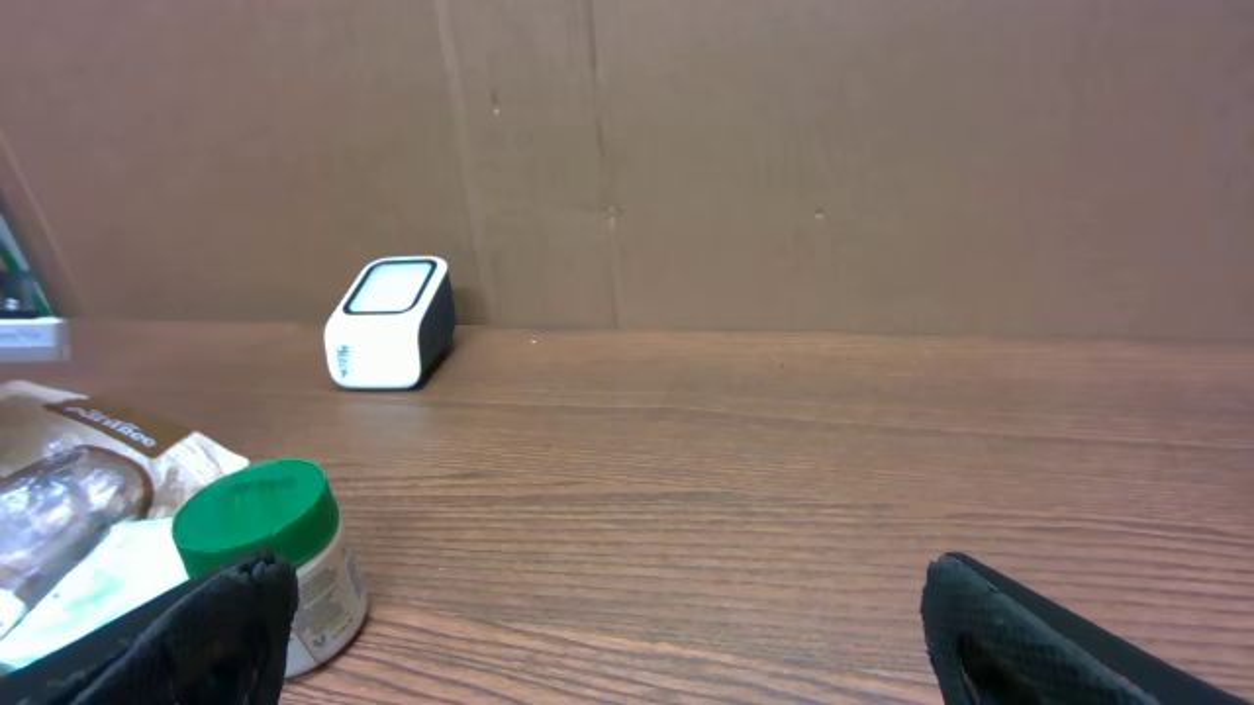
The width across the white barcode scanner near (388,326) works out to 11 centimeters.
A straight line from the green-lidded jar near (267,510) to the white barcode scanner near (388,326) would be 28 centimeters long.
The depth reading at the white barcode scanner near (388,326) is 55 centimeters.
